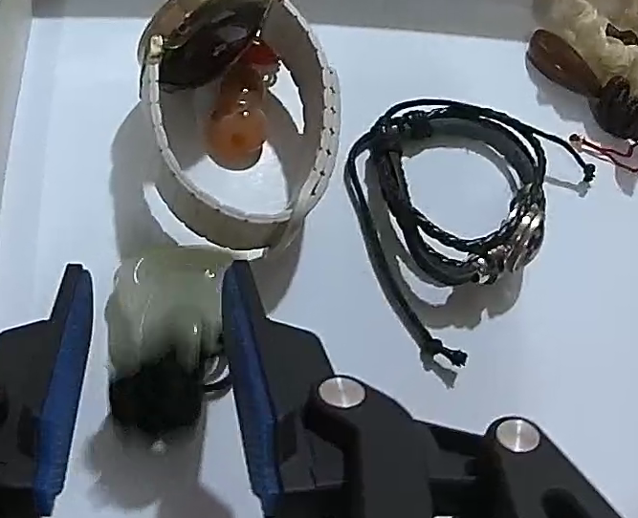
depth to the white watch at (242,121) - 0.17 m
depth to the pale green stone charm at (163,305) - 0.14 m
depth to the white tray at (3,64) - 0.15 m
depth to point (277,394) - 0.09 m
depth to point (597,0) - 0.23 m
depth to point (271,218) - 0.14 m
depth reading for point (493,154) - 0.20 m
